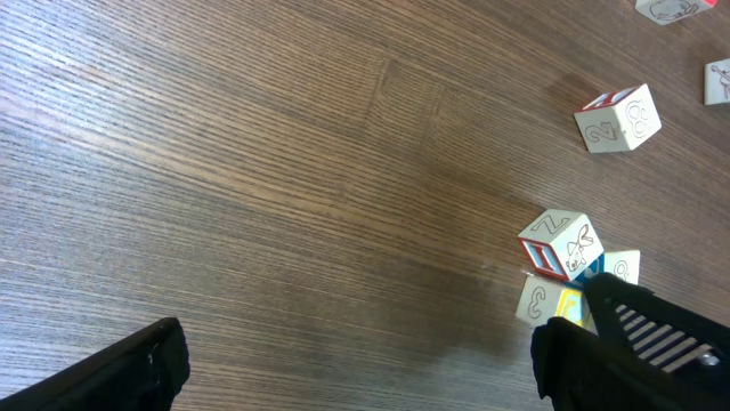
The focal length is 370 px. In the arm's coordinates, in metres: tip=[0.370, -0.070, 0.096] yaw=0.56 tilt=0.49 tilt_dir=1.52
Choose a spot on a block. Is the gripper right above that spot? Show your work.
Block: pixel (617, 120)
Where the gripper would land: (305, 257)
Gap right in the picture: about 0.179 m
Gap up in the picture: about 0.078 m
Picture right, in the arm's axes = (cos(yaw), sin(yaw)) = (cos(0.56), sin(0.56)) = (0.847, 0.531)
Picture up, in the arm's axes = (-sin(yaw), cos(yaw)) = (-0.531, 0.847)
Move = gap right * picture right + gap up * picture up = 0.179 * (0.847, 0.531) + 0.078 * (-0.531, 0.847) = (0.110, 0.161) m
Target = tip + move = (0.370, -0.070) + (0.110, 0.161) = (0.480, 0.091) m
Length of the move = sqrt(0.110^2 + 0.161^2) = 0.195 m
Lined up (within 0.02 m)? 0.195 >= 0.02, so no
